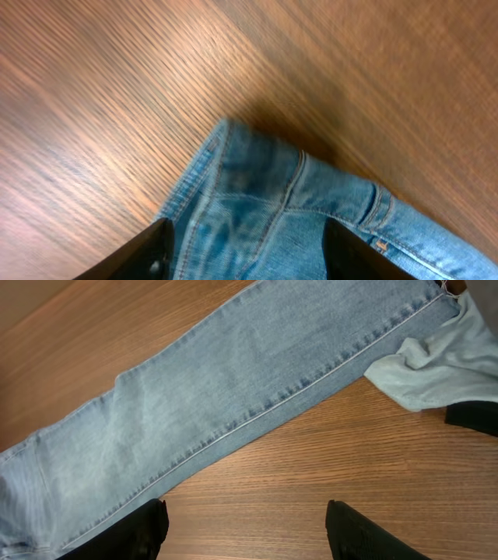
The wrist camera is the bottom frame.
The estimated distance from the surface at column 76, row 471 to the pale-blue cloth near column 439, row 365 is 0.529 meters.
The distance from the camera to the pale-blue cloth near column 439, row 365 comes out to 0.208 meters.
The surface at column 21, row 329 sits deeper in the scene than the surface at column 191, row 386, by 0.184 meters.
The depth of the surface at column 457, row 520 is 0.210 meters.
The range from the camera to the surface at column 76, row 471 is 0.435 meters.
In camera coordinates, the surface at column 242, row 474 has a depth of 0.296 meters.
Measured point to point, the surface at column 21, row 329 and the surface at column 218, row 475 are 0.535 meters apart.
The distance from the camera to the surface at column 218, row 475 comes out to 0.311 meters.
